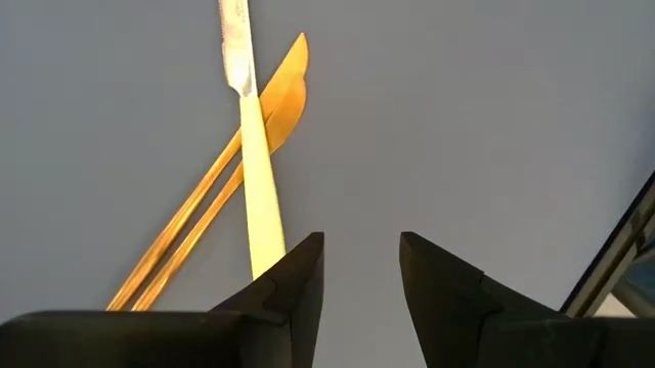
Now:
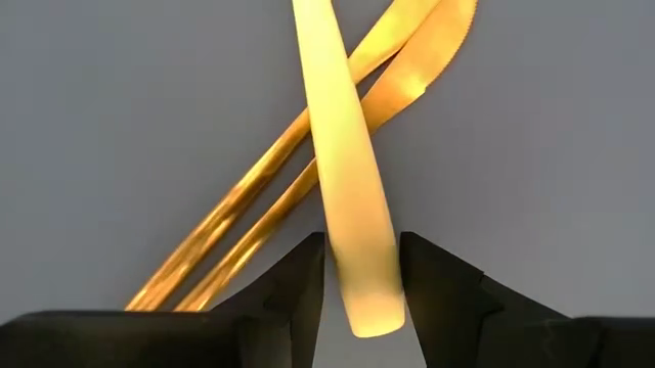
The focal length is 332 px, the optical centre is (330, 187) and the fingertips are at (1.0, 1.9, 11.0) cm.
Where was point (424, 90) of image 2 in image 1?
[290, 132]
